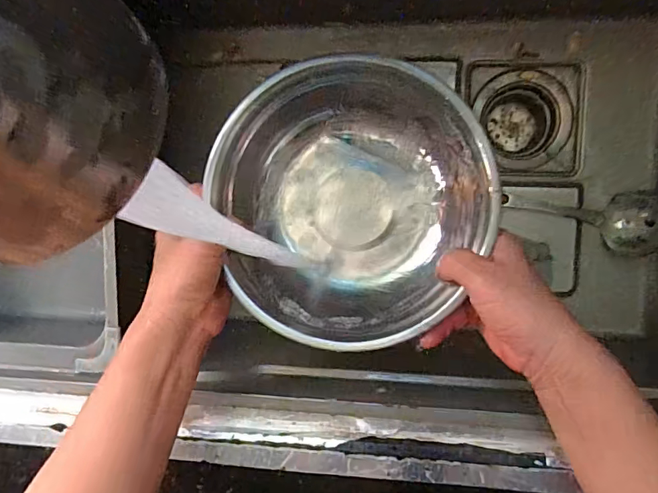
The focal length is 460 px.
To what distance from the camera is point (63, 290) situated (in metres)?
0.539

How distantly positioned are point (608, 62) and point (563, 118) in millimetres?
68

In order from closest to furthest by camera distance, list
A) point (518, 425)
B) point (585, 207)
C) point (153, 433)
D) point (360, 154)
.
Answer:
point (153, 433), point (518, 425), point (360, 154), point (585, 207)

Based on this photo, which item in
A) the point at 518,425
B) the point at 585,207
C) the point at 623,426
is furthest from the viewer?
the point at 585,207

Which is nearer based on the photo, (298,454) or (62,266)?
(298,454)

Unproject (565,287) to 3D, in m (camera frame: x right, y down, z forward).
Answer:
(0.258, 0.044, 0.506)

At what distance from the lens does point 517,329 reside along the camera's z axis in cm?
27.7

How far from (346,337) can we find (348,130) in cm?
16.1

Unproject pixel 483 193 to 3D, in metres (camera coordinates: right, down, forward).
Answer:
(0.105, -0.036, 0.315)

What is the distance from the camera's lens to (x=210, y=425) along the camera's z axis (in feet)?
1.170

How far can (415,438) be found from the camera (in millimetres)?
337

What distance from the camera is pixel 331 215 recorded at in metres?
0.382

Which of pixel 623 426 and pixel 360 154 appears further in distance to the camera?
pixel 360 154

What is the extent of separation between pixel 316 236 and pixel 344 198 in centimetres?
3.8

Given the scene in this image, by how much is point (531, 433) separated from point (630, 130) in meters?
0.352

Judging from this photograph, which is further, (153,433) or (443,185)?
(443,185)

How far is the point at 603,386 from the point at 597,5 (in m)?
0.404

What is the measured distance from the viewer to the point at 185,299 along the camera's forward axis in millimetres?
307

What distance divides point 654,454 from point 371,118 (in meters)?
0.279

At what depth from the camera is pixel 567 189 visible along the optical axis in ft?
1.650

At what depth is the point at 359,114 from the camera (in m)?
0.365

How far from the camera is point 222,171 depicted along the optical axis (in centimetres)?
34.1

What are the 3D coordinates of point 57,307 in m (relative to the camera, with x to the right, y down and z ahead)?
(-0.312, 0.070, 0.533)
